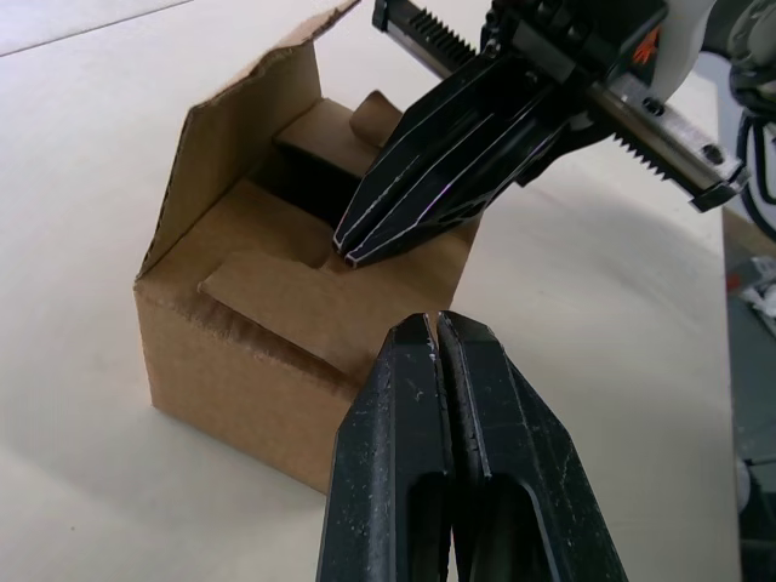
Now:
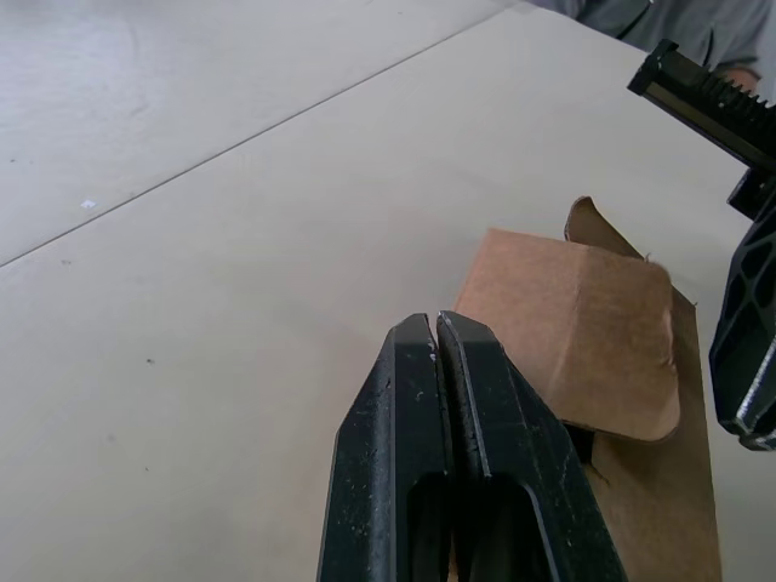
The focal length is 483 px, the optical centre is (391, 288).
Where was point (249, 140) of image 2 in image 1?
[116, 26]
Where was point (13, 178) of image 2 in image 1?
out of view
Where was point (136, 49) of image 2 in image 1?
out of view
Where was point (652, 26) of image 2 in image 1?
out of view
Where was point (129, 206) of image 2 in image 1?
out of view
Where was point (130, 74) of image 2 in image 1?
out of view
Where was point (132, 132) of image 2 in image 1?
out of view
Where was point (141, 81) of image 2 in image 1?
out of view
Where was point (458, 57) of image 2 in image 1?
out of view
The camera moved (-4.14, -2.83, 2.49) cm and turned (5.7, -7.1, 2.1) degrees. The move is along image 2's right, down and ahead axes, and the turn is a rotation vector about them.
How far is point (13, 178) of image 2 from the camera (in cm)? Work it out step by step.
Same point in image 1: out of view, so can't triangulate
Depth ≈ 20.1 cm
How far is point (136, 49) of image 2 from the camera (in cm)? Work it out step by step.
Same point in image 1: out of view, so can't triangulate
Depth ≈ 29.1 cm
